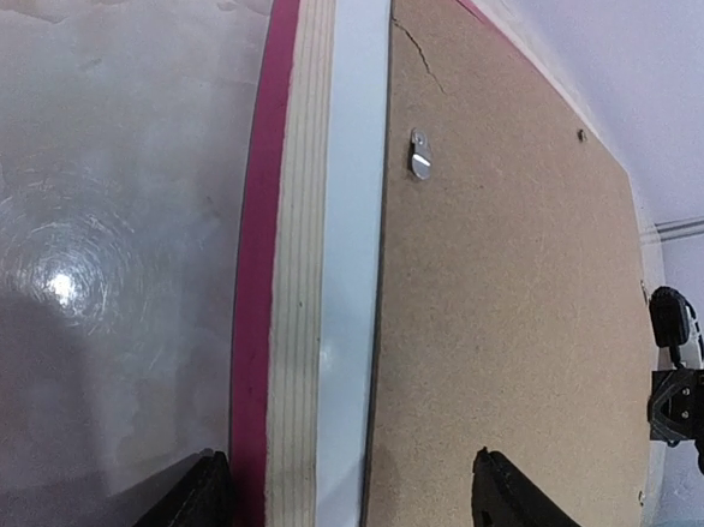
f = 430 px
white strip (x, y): (x=353, y=277)
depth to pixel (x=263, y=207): 4.4 inches
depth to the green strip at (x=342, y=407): green strip not visible
